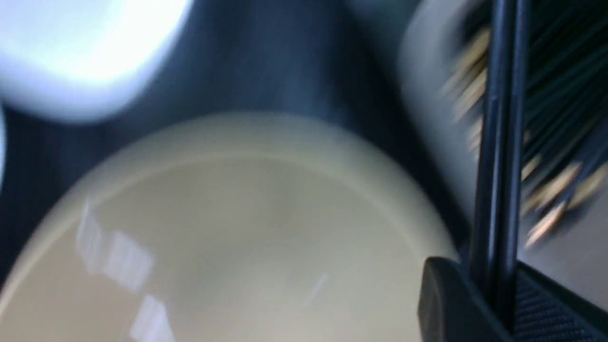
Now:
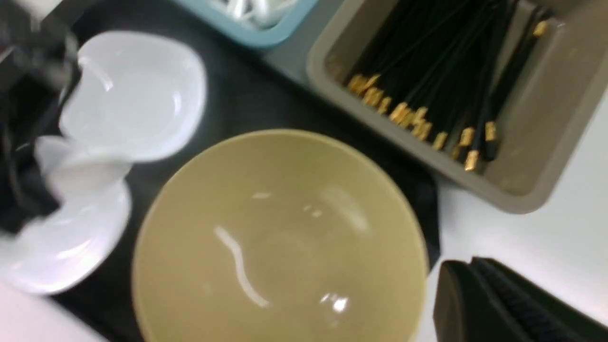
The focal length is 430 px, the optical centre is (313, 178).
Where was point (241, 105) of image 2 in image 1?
[218, 57]
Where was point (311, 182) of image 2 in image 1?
[304, 240]
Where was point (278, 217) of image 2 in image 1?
[237, 263]
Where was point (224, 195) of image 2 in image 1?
[156, 236]
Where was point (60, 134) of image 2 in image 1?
out of view
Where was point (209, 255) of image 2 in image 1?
[113, 311]
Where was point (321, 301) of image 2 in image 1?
out of view
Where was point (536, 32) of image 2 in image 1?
out of view
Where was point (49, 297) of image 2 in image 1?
out of view
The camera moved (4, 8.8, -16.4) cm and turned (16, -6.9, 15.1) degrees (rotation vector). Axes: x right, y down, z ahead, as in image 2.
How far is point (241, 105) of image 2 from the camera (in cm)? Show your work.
In image 1: (218, 57)
Lens distortion: small
With the camera's turn undone = (218, 57) rotated by (-16, 6.9, -15.1) degrees = (262, 201)
Shift in y = 201 − 105 = 96 px
Pixels from centre = 201 − 178 = 23 px
Depth = (focal length × move down − pixels from centre × move ahead) ÷ shift = (430 × 8.8 − 23 × (-16.4)) ÷ 96 = (3784 − (-377.2)) ÷ 96 = 4161.2 ÷ 96 = 43.3 cm
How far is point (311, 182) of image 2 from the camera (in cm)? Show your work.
In image 1: (304, 240)
Lens distortion: small
With the camera's turn undone = (304, 240) rotated by (-16, 6.9, -15.1) degrees = (392, 364)
Shift in y = 364 − 182 = 182 px
Pixels from centre = 364 − 178 = 186 px
Depth = (focal length × move down − pixels from centre × move ahead) ÷ shift = (430 × 8.8 − 186 × (-16.4)) ÷ 182 = (3784 − (-3050.4)) ÷ 182 = 6834.4 ÷ 182 = 37.6 cm
